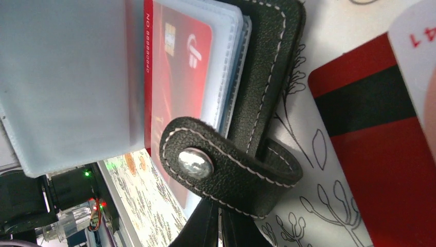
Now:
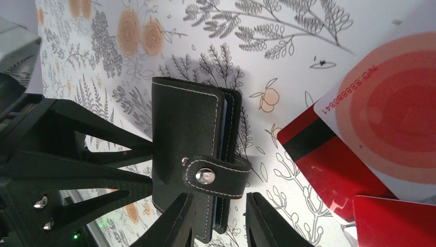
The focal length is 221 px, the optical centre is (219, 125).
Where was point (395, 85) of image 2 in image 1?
out of view
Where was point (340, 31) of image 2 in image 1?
out of view
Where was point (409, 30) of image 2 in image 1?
out of view
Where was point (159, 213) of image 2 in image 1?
[154, 172]
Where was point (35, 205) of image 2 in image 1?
out of view
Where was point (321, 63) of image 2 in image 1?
out of view
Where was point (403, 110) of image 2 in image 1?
out of view
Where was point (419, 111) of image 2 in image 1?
out of view
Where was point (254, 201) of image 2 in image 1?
on the gripper
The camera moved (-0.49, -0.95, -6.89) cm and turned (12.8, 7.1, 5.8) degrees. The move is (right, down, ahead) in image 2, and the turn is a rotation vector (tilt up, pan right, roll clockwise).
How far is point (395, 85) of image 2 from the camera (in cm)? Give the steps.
Same point in image 1: out of view, so can't triangulate
Estimated depth ≈ 8.3 cm
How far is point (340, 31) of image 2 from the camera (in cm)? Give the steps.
Same point in image 1: out of view, so can't triangulate
Estimated depth ≈ 9.3 cm
